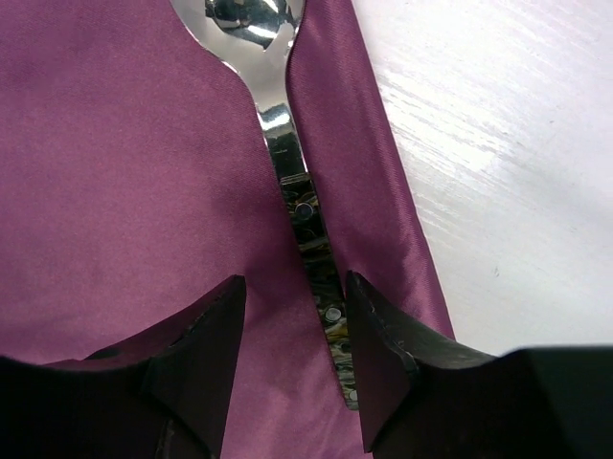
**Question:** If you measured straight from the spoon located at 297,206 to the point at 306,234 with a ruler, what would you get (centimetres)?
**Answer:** about 1.2 cm

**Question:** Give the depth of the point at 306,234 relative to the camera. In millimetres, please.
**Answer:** about 143 mm

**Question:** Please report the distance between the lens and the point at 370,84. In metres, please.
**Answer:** about 0.124 m

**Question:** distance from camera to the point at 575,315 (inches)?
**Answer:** about 6.4 in

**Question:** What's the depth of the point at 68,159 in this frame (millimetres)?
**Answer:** about 138 mm

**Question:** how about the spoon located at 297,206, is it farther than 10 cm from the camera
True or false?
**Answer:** true

